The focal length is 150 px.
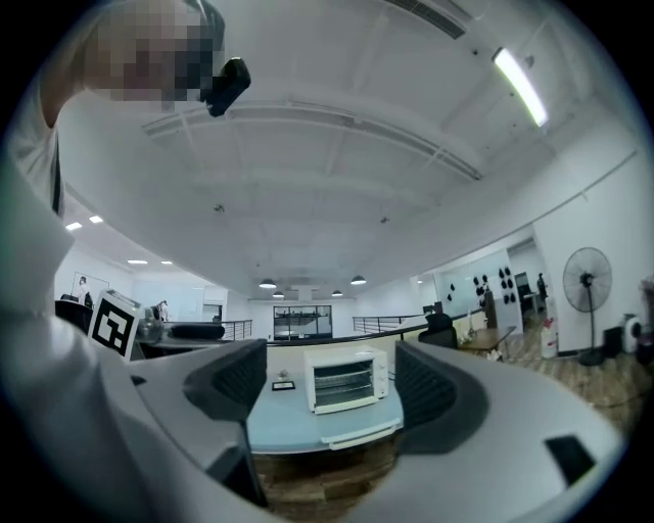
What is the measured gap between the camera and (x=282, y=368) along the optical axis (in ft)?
3.653

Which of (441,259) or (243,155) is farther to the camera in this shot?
(441,259)

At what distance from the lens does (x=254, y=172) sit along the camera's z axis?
2.329 m

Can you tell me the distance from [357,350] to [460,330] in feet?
5.561

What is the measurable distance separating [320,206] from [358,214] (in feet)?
3.085

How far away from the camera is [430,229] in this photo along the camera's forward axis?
3.387 meters

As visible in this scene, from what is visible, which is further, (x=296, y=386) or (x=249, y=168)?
(x=249, y=168)

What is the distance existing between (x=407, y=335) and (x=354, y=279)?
12.251ft

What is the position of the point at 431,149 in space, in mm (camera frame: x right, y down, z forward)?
(1618, -1806, 1821)

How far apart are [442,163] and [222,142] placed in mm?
3562

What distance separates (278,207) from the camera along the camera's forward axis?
3.214 meters

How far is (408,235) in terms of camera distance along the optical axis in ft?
13.478

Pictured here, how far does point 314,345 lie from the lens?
123.3cm

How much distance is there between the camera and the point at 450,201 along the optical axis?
9.335 feet

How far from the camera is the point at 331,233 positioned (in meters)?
4.203

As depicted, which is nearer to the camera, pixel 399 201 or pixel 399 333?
pixel 399 333

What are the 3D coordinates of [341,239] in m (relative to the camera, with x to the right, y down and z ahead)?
(0.393, -0.743, 4.518)
